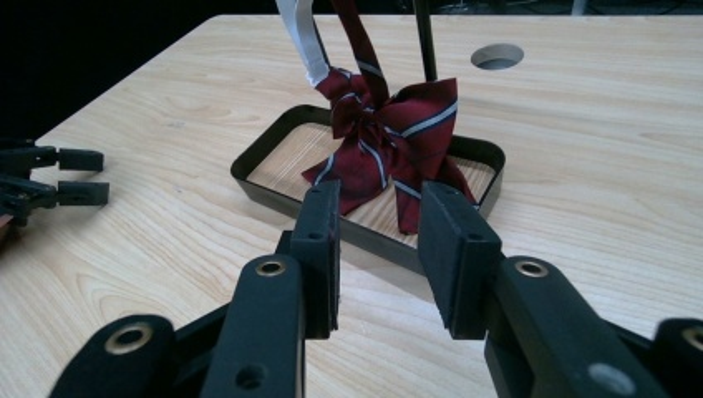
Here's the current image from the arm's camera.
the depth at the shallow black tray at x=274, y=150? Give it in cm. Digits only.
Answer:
33.3
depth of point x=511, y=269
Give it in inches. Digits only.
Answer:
2.7
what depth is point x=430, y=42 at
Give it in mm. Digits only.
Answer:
211
